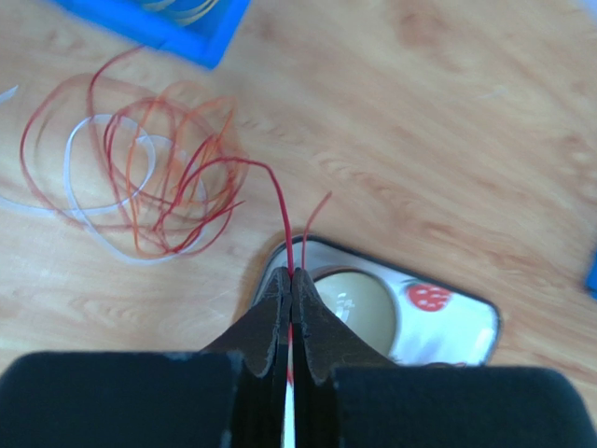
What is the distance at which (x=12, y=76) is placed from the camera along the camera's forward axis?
11.98 inches

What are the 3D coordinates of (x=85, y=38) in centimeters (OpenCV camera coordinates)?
(-17.1, -14.8, 31.8)

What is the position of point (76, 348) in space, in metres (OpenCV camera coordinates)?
(-0.199, 0.112, 0.355)

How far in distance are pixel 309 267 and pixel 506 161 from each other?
0.298 m

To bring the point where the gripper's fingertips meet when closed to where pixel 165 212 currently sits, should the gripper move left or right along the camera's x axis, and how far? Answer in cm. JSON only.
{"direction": "left", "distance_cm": 11.9}

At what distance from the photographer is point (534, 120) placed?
0.523 metres

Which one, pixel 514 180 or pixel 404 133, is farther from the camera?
pixel 514 180

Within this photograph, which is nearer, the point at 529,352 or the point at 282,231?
the point at 282,231

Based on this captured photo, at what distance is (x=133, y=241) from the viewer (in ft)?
1.178

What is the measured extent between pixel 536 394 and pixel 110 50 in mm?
376

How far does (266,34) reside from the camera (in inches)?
14.69

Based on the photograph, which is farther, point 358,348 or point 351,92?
point 351,92

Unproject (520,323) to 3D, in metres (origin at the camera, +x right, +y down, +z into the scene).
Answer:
(0.321, 0.144, 0.581)

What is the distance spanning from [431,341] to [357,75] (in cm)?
33.7

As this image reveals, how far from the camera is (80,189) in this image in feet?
1.099

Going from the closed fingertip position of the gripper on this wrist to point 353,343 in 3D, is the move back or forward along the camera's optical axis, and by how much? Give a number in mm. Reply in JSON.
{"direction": "back", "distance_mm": 67}

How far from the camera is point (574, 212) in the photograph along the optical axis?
1.917 feet

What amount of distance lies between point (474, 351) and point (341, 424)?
58.4 cm

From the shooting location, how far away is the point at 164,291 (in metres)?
0.377

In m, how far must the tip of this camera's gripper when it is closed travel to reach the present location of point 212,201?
0.247

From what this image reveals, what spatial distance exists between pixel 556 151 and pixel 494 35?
7.38 inches

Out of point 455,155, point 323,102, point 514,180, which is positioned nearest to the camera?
point 323,102

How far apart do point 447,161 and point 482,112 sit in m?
0.077

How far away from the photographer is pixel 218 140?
0.373 m

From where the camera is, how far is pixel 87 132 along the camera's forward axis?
33.0 centimetres

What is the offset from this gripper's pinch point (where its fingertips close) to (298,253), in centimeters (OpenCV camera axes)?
(0.3, 1.0, 26.3)

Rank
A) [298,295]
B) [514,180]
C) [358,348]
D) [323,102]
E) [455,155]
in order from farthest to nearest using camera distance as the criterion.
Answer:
[514,180] → [455,155] → [323,102] → [298,295] → [358,348]
